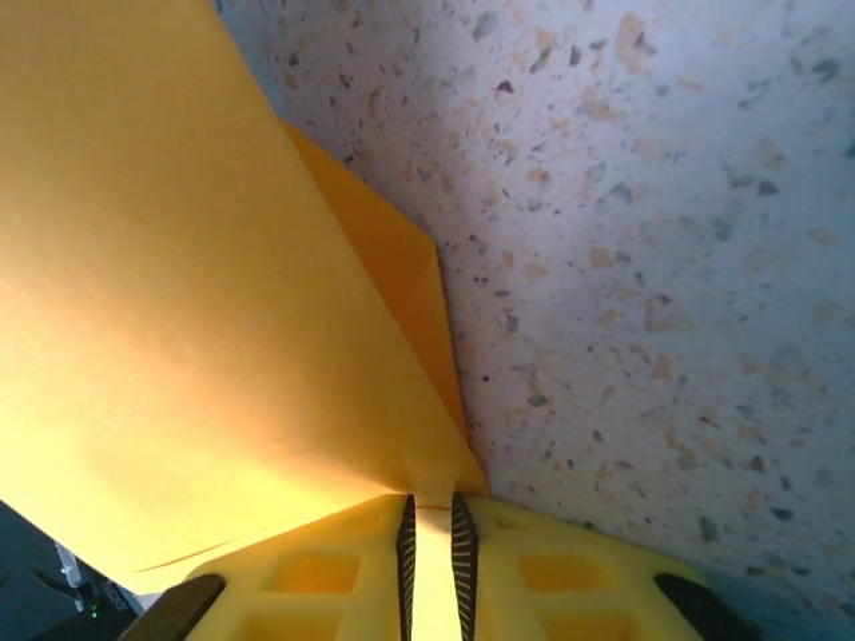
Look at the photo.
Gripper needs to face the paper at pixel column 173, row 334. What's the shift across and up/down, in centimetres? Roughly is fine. 4cm to the left; 3cm up
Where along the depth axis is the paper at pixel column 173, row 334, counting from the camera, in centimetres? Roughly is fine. around 8cm
